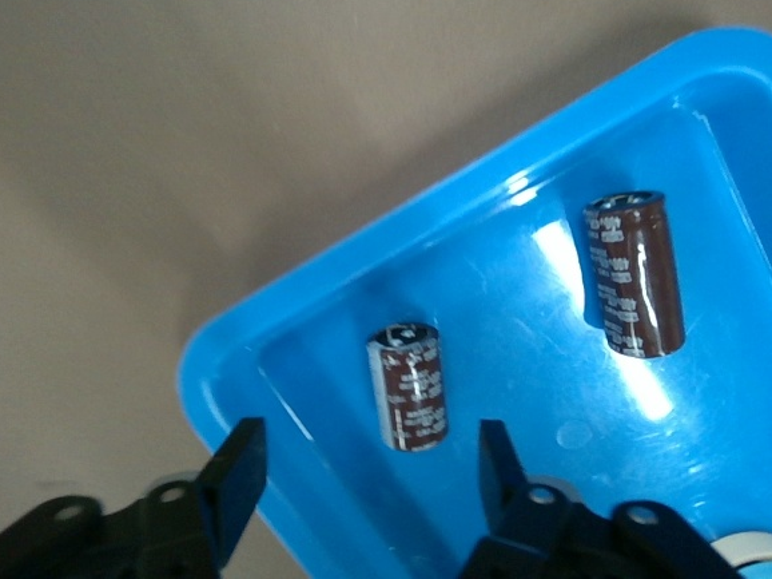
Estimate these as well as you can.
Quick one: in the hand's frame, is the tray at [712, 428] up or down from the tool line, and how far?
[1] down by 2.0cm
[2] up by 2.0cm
[1] down by 2.0cm
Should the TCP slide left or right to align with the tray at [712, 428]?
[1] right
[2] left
[1] right
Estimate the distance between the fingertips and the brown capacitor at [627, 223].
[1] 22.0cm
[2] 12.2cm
[2] 12.2cm
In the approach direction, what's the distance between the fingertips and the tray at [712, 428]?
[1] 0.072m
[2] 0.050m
[1] 0.072m
